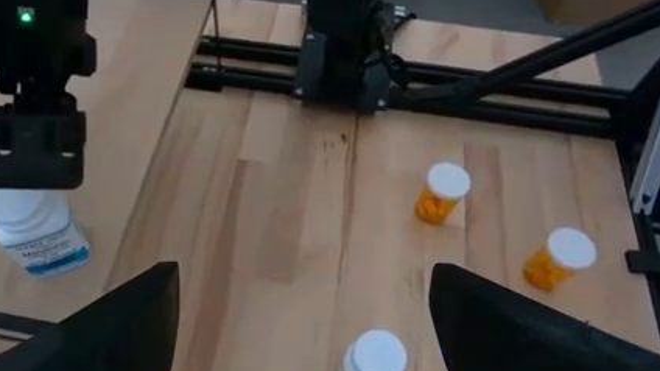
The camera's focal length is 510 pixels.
Length of the straight line joining the point at x=56, y=268 and the point at x=159, y=211 in inches? Roughly is fine. Leave out the unit.
=> 9
Which one is deeper in the image, the point at x=181, y=53 or the point at x=42, y=368?
=> point at x=181, y=53
Has the point at x=361, y=325 got more than 50 in of space between it and the camera?
=> no
Given the point at x=159, y=114 and the point at x=56, y=268, return the one closer to the camera.
=> point at x=56, y=268
Is the point at x=75, y=257 located more distant from the camera compared to the point at x=159, y=211?
=> no
